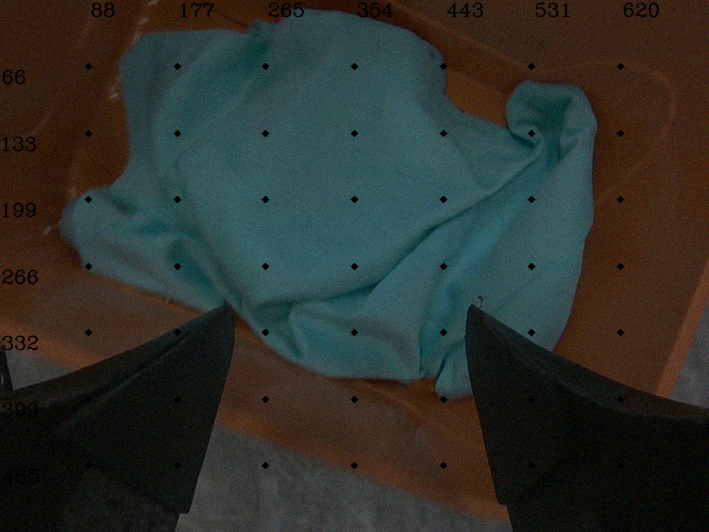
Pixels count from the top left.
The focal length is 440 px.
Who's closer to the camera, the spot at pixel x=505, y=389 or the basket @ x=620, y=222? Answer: the spot at pixel x=505, y=389
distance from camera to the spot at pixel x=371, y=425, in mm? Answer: ~235 millimeters
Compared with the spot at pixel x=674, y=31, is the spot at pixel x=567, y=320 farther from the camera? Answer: yes
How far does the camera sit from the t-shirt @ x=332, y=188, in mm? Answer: ~275 millimeters
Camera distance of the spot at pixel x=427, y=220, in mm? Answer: ~286 millimeters
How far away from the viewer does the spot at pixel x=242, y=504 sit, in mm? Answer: ~349 millimeters
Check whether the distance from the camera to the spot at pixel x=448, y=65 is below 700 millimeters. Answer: yes
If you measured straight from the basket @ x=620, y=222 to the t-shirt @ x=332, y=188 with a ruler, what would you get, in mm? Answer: ~184 millimeters
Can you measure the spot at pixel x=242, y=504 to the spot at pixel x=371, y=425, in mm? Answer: ~187 millimeters
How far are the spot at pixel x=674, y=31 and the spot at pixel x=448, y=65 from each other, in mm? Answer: ~150 millimeters
